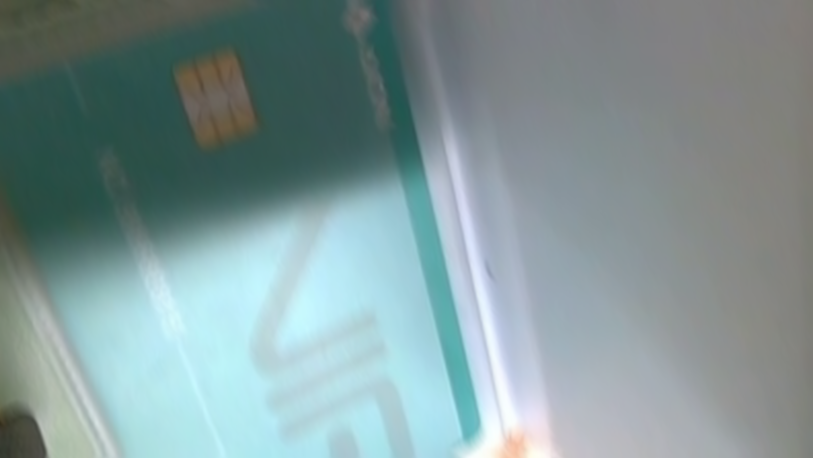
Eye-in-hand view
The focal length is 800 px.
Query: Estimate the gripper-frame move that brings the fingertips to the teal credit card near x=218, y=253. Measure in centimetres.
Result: Left 3.0 cm, up 0.9 cm and forward 2.7 cm
